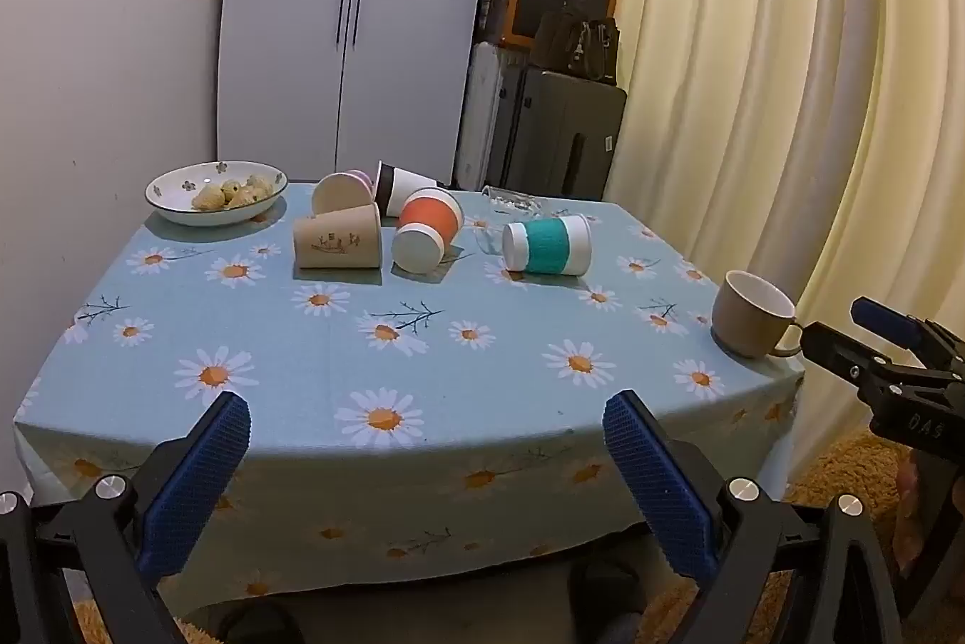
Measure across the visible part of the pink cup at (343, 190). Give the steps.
Physical size ≈ 7.6 cm
Opposite edges: (311, 197), (372, 185)
Size in the image = √((372 - 311)² + (197 - 185)²) = 62 px
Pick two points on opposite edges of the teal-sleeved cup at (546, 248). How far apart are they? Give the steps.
Physical size ≈ 6.4 cm
Opposite edges: (544, 217), (549, 274)
Size in the image = √((549 - 544)² + (274 - 217)²) = 57 px
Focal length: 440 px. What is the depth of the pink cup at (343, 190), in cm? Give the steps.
Distance = focal length · physical size / size in the image = 440 · 7.6 / 62 = 53.9 cm
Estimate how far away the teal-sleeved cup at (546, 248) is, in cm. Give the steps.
Distance = focal length · physical size / size in the image = 440 · 6.4 / 57 = 49.4 cm
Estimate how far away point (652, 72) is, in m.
1.208
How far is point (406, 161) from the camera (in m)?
1.812
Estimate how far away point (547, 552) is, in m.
0.422
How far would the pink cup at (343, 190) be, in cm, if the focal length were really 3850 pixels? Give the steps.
Distance = focal length · physical size / size in the image = 3850 · 7.6 / 62 = 471.9 cm
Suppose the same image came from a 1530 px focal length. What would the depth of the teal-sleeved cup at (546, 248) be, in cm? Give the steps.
Distance = focal length · physical size / size in the image = 1530 · 6.4 / 57 = 171.8 cm
